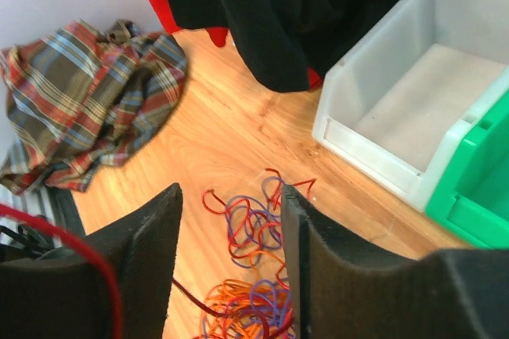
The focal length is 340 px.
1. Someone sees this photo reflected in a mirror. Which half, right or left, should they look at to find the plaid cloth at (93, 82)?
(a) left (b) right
b
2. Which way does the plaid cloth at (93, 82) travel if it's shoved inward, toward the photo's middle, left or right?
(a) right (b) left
a
